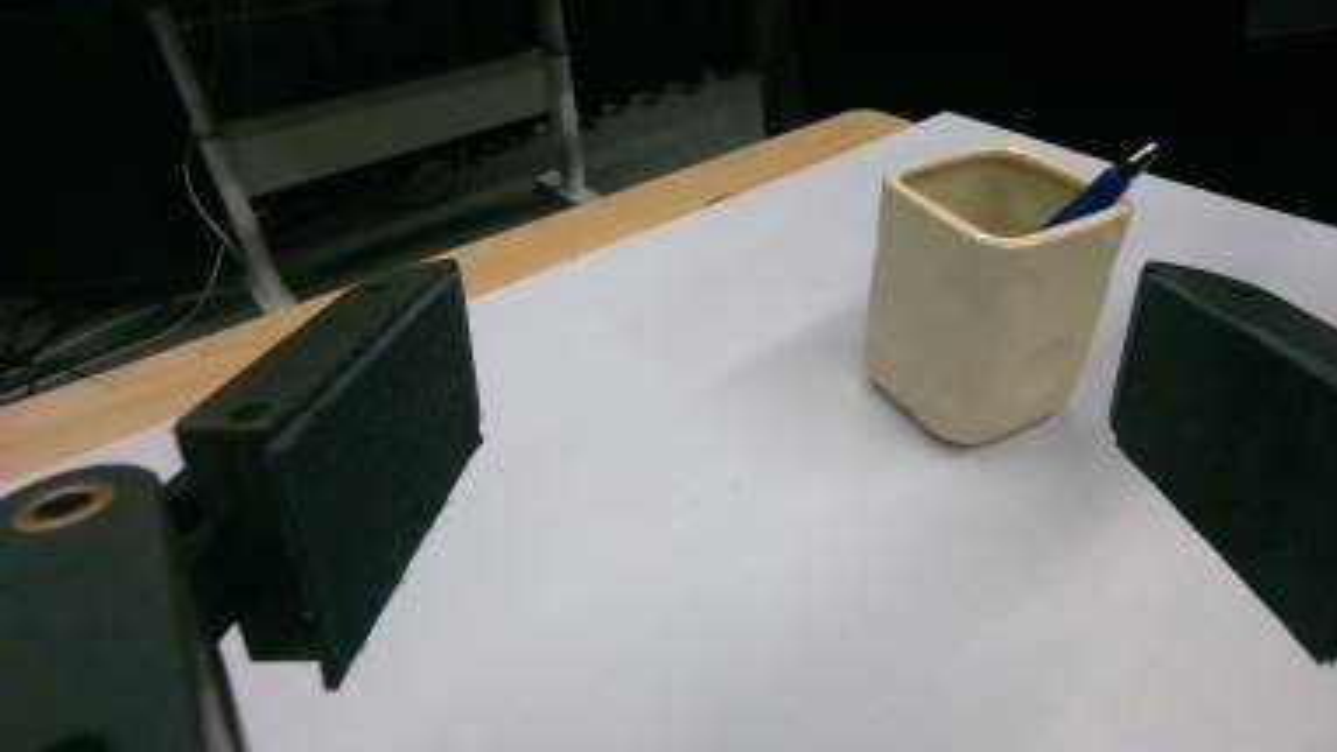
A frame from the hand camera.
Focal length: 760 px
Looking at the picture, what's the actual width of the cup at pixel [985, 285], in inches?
Maybe 3.8 in.
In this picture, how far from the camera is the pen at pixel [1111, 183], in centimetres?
Close to 30.6 cm.
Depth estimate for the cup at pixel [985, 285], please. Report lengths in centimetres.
The camera is 28.8 cm from the cup at pixel [985, 285].
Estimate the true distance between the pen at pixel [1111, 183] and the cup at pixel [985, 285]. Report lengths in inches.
Estimated: 2.9 in.
